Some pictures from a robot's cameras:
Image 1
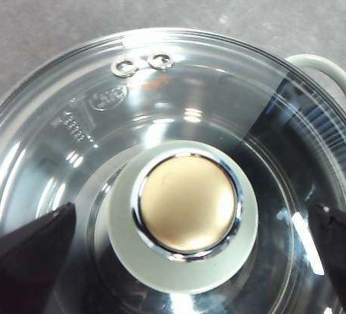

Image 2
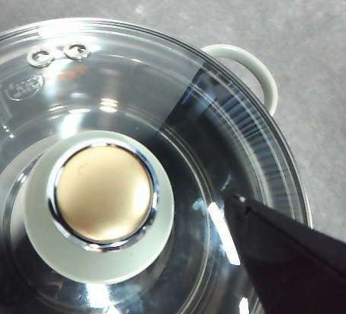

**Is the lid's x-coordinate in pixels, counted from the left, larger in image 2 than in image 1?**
No

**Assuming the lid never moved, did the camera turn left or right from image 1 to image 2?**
Right

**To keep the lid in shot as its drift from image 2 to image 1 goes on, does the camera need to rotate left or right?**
Right

